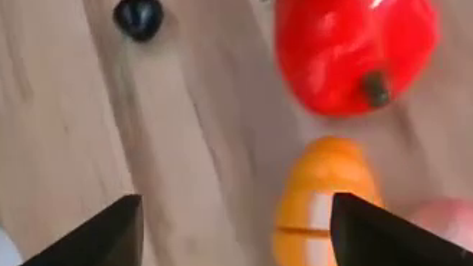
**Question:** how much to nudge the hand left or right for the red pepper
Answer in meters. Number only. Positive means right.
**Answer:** +0.042

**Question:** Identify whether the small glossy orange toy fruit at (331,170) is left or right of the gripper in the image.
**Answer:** right

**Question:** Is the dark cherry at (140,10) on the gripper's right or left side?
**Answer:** left

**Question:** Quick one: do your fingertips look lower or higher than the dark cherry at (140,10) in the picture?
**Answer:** lower

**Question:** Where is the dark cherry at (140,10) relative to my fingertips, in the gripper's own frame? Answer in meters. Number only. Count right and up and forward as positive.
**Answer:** (-0.040, +0.031, +0.138)

